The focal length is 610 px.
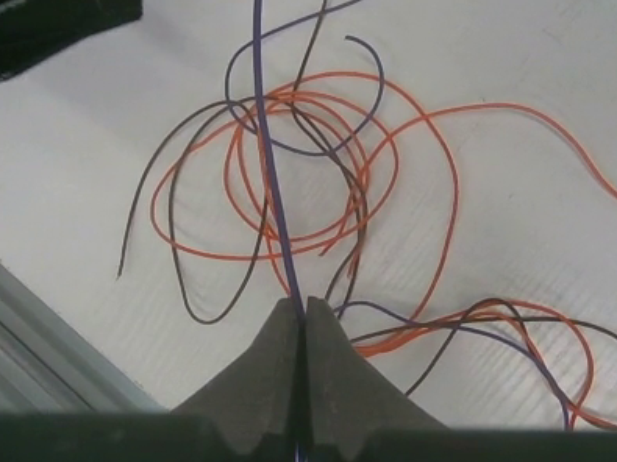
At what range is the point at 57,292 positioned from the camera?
1.120 ft

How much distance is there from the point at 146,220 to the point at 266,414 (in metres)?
0.267

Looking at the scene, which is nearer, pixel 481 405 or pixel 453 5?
pixel 481 405

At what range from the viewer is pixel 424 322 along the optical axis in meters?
0.294

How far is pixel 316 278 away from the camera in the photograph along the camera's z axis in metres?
0.307

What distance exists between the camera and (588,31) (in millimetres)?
290

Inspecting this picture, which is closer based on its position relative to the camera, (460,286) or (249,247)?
(460,286)

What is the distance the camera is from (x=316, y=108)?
31.6 cm

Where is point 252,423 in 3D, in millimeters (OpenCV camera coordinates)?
(-7, 24, 76)

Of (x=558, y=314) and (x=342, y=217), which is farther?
(x=342, y=217)

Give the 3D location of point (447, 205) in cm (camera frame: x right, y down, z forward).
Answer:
(6.7, -1.2, 29.7)

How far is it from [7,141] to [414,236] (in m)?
0.244

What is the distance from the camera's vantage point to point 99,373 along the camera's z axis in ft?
1.089

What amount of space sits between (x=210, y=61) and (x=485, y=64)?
0.144 meters

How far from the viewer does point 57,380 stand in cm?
33.8

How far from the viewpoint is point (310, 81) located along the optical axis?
1.046 ft

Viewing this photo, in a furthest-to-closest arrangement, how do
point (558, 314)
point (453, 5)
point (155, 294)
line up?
point (155, 294)
point (453, 5)
point (558, 314)

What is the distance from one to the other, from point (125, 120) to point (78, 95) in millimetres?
35

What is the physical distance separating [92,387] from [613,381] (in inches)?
10.40

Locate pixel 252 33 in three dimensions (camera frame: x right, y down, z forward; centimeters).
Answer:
(-3.0, -10.6, 32.9)

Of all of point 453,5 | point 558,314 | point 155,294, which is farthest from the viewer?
point 155,294

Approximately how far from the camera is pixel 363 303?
301 millimetres

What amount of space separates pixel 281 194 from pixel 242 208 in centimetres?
2.2
